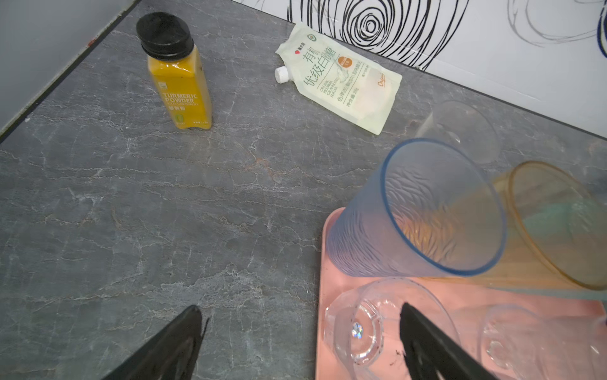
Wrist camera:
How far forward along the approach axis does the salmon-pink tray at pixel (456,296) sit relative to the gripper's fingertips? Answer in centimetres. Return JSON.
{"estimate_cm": 11.3}
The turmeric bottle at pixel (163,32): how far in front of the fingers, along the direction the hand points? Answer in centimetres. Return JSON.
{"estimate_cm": 16.4}
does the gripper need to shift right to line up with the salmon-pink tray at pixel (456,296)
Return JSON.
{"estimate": true}
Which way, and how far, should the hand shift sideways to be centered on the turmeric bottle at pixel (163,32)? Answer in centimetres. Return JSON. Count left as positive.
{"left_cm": 11.8}
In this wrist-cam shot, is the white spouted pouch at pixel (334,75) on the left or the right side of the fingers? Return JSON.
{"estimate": "right"}
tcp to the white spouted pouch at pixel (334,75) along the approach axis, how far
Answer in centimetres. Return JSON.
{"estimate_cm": 32.6}
